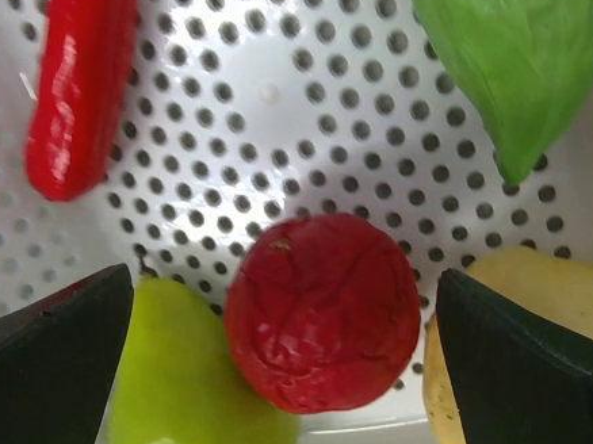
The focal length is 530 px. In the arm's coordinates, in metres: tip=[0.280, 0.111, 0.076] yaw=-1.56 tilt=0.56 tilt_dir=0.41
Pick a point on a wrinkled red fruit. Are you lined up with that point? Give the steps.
Wrinkled red fruit: at (322, 313)
Going straight down, the gripper lands at: (286, 270)
Gap right in the image ≈ 0.013 m
Gap up in the image ≈ -0.009 m
Image right, in the arm's axes = (cos(yaw), sin(yaw)) = (cos(-1.56), sin(-1.56)) = (0.011, -1.000)
Image up, in the arm's axes = (-sin(yaw), cos(yaw)) = (1.000, 0.011)
Move = gap right × image right + gap up × image up = 0.013 × (0.011, -1.000) + (-0.009) × (1.000, 0.011) = (-0.009, -0.013) m
Goal = tip + move = (0.280, 0.111) + (-0.009, -0.013) = (0.271, 0.098) m
Distance to move = √((-0.009)² + (-0.013)²) = 0.016 m
Lined up (within 0.02 m)? 0.016 < 0.02, so yes
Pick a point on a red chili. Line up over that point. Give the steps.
Red chili: at (79, 43)
Going straight down, the gripper lands at: (286, 270)
Gap right in the image ≈ -0.075 m
Gap up in the image ≈ 0.061 m
Image right, in the arm's axes = (cos(yaw), sin(yaw)) = (cos(-1.56), sin(-1.56)) = (0.011, -1.000)
Image up, in the arm's axes = (-sin(yaw), cos(yaw)) = (1.000, 0.011)
Move = gap right × image right + gap up × image up = -0.075 × (0.011, -1.000) + 0.061 × (1.000, 0.011) = (0.060, 0.076) m
Goal = tip + move = (0.280, 0.111) + (0.060, 0.076) = (0.340, 0.187) m
Distance to move = √(0.060² + 0.076²) = 0.097 m
Lined up before the move (within 0.02 m)? 0.097 ≥ 0.02, so no
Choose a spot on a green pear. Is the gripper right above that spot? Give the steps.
Green pear: at (187, 413)
Going straight down, the gripper lands at: (286, 270)
Gap right in the image ≈ -0.033 m
Gap up in the image ≈ -0.054 m
Image right, in the arm's axes = (cos(yaw), sin(yaw)) = (cos(-1.56), sin(-1.56)) = (0.011, -1.000)
Image up, in the arm's axes = (-sin(yaw), cos(yaw)) = (1.000, 0.011)
Move = gap right × image right + gap up × image up = -0.033 × (0.011, -1.000) + (-0.054) × (1.000, 0.011) = (-0.054, 0.032) m
Goal = tip + move = (0.280, 0.111) + (-0.054, 0.032) = (0.226, 0.143) m
Distance to move = √((-0.054)² + 0.032²) = 0.063 m
Lined up (within 0.02 m)? 0.063 ≥ 0.02, so no
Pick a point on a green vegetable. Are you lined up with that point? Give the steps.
Green vegetable: at (511, 14)
Going straight down, the gripper lands at: (286, 270)
Gap right in the image ≈ 0.055 m
Gap up in the image ≈ 0.070 m
Image right, in the arm's axes = (cos(yaw), sin(yaw)) = (cos(-1.56), sin(-1.56)) = (0.011, -1.000)
Image up, in the arm's axes = (-sin(yaw), cos(yaw)) = (1.000, 0.011)
Move = gap right × image right + gap up × image up = 0.055 × (0.011, -1.000) + 0.070 × (1.000, 0.011) = (0.071, -0.054) m
Goal = tip + move = (0.280, 0.111) + (0.071, -0.054) = (0.351, 0.057) m
Distance to move = √(0.071² + (-0.054)²) = 0.089 m
Lined up (within 0.02 m)? 0.089 ≥ 0.02, so no
